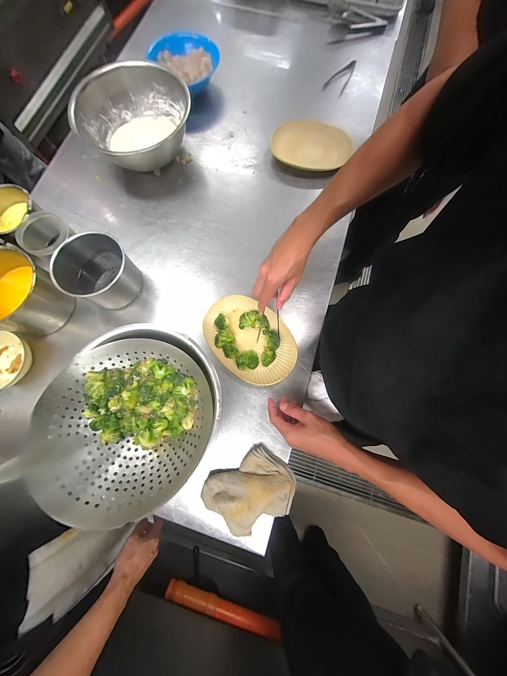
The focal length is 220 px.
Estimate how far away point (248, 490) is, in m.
0.425
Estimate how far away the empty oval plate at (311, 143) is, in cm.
64.5
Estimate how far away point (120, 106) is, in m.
0.543
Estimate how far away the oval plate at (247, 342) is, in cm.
51.9
